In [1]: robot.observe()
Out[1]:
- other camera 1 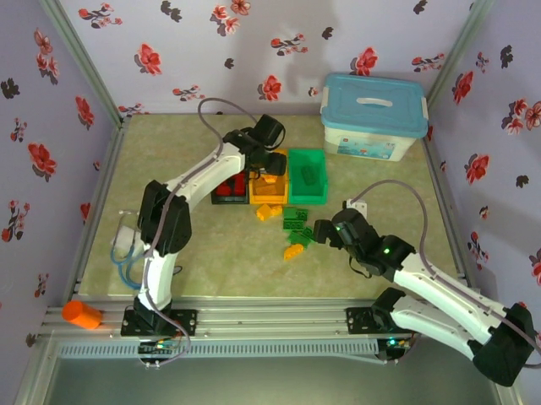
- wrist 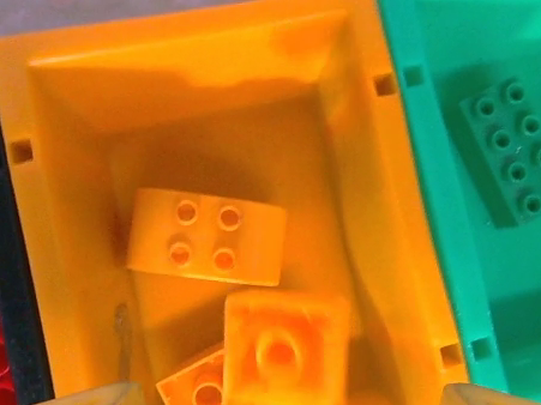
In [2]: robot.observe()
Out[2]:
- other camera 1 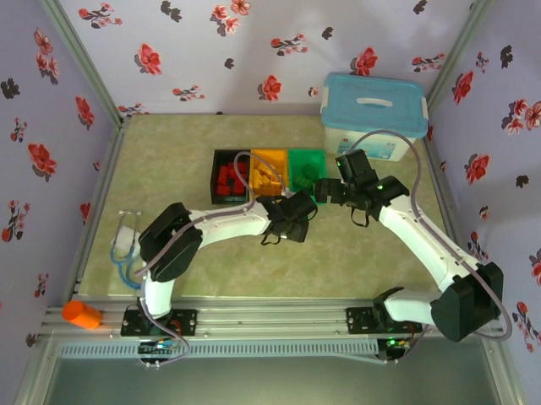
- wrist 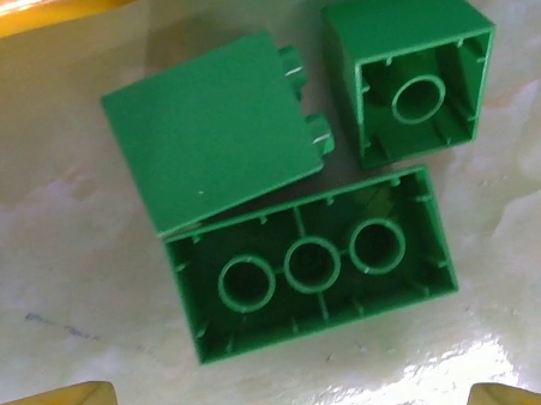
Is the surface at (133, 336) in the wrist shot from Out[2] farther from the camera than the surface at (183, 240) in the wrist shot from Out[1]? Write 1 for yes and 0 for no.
0
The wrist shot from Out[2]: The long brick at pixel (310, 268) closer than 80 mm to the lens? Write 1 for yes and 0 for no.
0
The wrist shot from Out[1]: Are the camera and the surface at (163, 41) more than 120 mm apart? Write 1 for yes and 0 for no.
1
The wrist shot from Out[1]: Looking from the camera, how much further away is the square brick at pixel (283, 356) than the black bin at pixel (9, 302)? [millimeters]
Roughly 46 mm.
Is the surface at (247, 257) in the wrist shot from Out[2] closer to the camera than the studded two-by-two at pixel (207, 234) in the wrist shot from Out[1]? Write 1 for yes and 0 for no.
1
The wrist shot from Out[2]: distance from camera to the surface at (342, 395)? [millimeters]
Roughly 131 mm.
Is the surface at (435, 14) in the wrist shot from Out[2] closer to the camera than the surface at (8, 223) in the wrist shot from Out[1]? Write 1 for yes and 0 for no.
1
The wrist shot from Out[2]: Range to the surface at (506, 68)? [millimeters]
Roughly 132 mm.
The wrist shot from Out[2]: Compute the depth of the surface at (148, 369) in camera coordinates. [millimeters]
Roughly 131 mm.
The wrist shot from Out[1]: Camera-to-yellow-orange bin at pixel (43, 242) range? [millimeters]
Roughly 138 mm.
